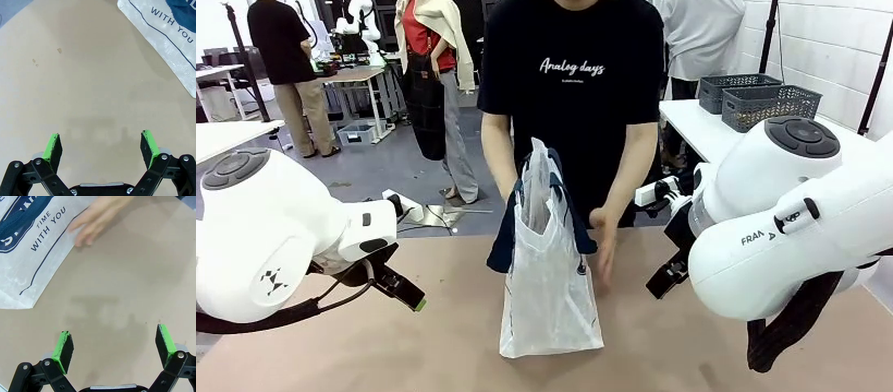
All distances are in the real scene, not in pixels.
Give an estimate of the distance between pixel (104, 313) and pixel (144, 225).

193 millimetres

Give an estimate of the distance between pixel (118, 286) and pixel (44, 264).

128 millimetres

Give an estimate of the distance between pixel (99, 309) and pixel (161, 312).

113 millimetres

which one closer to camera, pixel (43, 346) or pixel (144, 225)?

Pixel (43, 346)

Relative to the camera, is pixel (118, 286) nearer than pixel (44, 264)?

No

